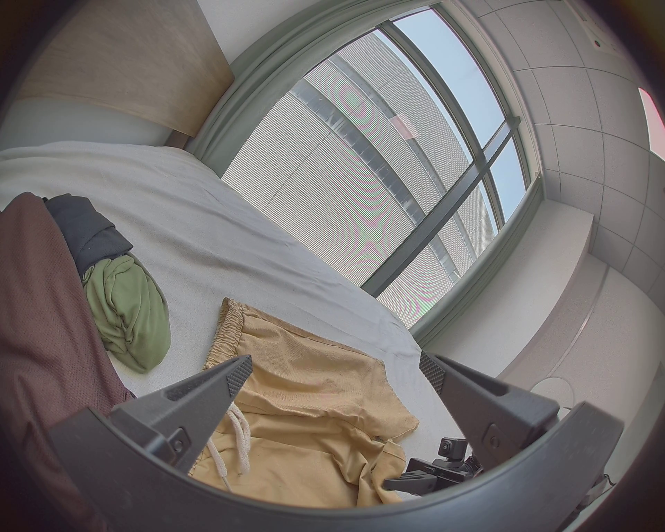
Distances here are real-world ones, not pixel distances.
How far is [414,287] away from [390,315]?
1.474 feet

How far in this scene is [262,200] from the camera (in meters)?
1.04

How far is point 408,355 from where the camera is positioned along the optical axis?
80.1 cm

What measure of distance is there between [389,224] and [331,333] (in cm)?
112.1

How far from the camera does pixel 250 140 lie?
0.87 meters

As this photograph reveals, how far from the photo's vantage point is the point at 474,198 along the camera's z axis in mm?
1379

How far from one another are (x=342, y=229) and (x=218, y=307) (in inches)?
43.14

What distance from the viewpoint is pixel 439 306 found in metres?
1.63

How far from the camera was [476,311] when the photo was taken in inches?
64.31

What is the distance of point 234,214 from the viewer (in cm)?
59.9

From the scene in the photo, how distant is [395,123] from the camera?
3.342 ft

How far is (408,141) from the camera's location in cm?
109.9

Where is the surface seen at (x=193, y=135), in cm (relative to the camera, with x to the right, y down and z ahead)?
(-72.0, -68.0, 65.4)

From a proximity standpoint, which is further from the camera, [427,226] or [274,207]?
[427,226]

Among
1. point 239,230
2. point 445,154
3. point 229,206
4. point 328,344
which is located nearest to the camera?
point 328,344

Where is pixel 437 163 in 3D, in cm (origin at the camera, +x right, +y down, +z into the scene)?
(86.8, -85.0, 122.6)

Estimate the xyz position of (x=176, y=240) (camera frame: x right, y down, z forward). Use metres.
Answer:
(-0.297, -0.049, 0.275)

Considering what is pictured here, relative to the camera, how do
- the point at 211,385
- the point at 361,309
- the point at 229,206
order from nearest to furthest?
1. the point at 211,385
2. the point at 229,206
3. the point at 361,309

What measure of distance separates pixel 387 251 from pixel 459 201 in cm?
76.2

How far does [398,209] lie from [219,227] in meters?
1.25

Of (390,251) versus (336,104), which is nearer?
(336,104)

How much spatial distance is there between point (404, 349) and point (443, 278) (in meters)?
1.12

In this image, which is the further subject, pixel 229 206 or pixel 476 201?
pixel 476 201
